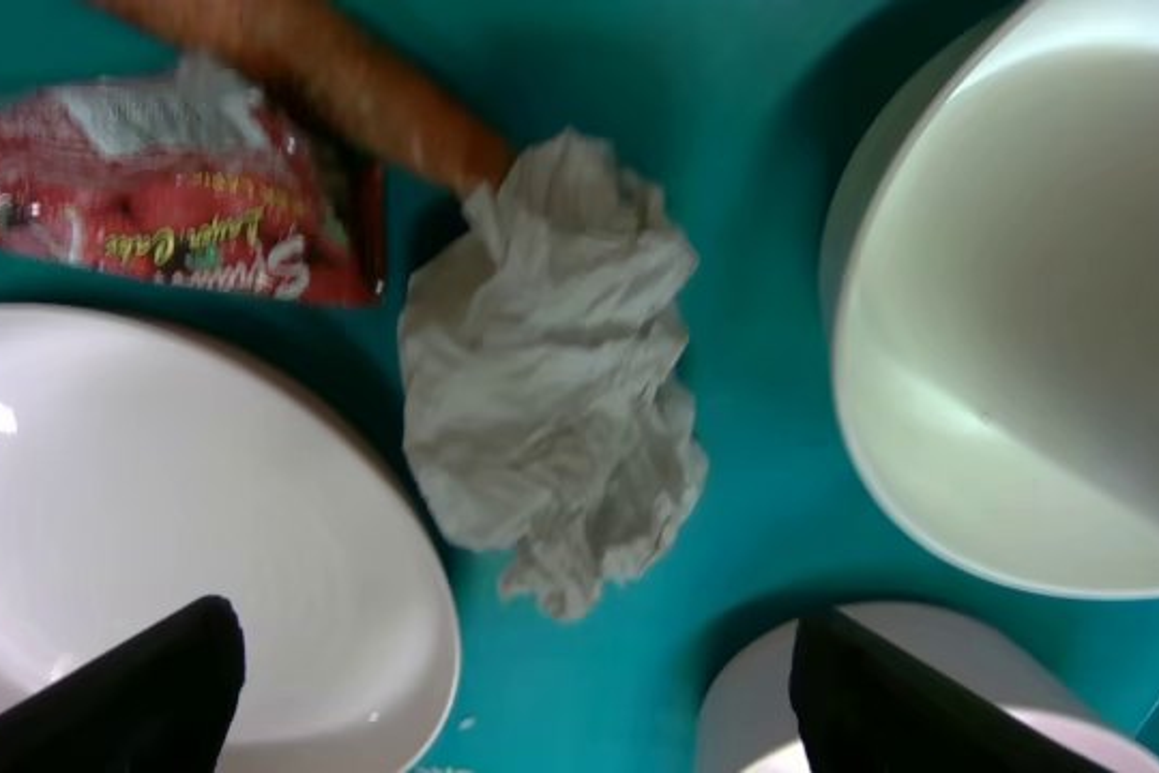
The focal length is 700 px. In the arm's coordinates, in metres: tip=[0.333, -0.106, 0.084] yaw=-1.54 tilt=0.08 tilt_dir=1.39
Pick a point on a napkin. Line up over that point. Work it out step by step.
Napkin: pixel (556, 460)
Where the gripper would land: (536, 430)
Offset right in the image ~ 0.005 m
Offset up in the image ~ -0.006 m
Image right, in the arm's axes = (cos(yaw), sin(yaw)) = (cos(-1.54), sin(-1.54)) = (0.031, -1.000)
Image up, in the arm's axes = (-sin(yaw), cos(yaw)) = (1.000, 0.031)
Move = offset right * image right + offset up * image up = 0.005 * (0.031, -1.000) + (-0.006) * (1.000, 0.031) = (-0.006, -0.005) m
Target = tip + move = (0.333, -0.106) + (-0.006, -0.005) = (0.327, -0.111) m
Length of the move = sqrt((-0.006)**2 + (-0.005)**2) = 0.008 m
Lined up before moving (within 0.02 m)? 0.008 < 0.02, so yes
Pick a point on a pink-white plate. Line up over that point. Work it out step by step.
Pink-white plate: pixel (91, 475)
Where the gripper would land: (536, 430)
Offset right in the image ~ -0.127 m
Offset up in the image ~ -0.037 m
Image right, in the arm's axes = (cos(yaw), sin(yaw)) = (cos(-1.54), sin(-1.54)) = (0.031, -1.000)
Image up, in the arm's axes = (-sin(yaw), cos(yaw)) = (1.000, 0.031)
Move = offset right * image right + offset up * image up = -0.127 * (0.031, -1.000) + (-0.037) * (1.000, 0.031) = (-0.041, 0.126) m
Target = tip + move = (0.333, -0.106) + (-0.041, 0.126) = (0.292, 0.020) m
Length of the move = sqrt((-0.041)**2 + 0.126**2) = 0.133 m
Lined up before moving (within 0.02 m)? 0.133 >= 0.02, so no
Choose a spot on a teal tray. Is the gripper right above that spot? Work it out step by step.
Teal tray: pixel (735, 89)
Where the gripper would land: (536, 430)
Offset right in the image ~ 0.038 m
Offset up in the image ~ 0.066 m
Image right, in the arm's axes = (cos(yaw), sin(yaw)) = (cos(-1.54), sin(-1.54)) = (0.031, -1.000)
Image up, in the arm's axes = (-sin(yaw), cos(yaw)) = (1.000, 0.031)
Move = offset right * image right + offset up * image up = 0.038 * (0.031, -1.000) + 0.066 * (1.000, 0.031) = (0.067, -0.036) m
Target = tip + move = (0.333, -0.106) + (0.067, -0.036) = (0.400, -0.142) m
Length of the move = sqrt(0.067**2 + (-0.036)**2) = 0.076 m
Lined up (within 0.02 m)? 0.076 >= 0.02, so no
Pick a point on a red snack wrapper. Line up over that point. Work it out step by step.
Red snack wrapper: pixel (134, 179)
Where the gripper would land: (536, 430)
Offset right in the image ~ -0.081 m
Offset up in the image ~ 0.050 m
Image right, in the arm's axes = (cos(yaw), sin(yaw)) = (cos(-1.54), sin(-1.54)) = (0.031, -1.000)
Image up, in the arm's axes = (-sin(yaw), cos(yaw)) = (1.000, 0.031)
Move = offset right * image right + offset up * image up = -0.081 * (0.031, -1.000) + 0.050 * (1.000, 0.031) = (0.047, 0.083) m
Target = tip + move = (0.333, -0.106) + (0.047, 0.083) = (0.380, -0.023) m
Length of the move = sqrt(0.047**2 + 0.083**2) = 0.095 m
Lined up before moving (within 0.02 m)? 0.095 >= 0.02, so no
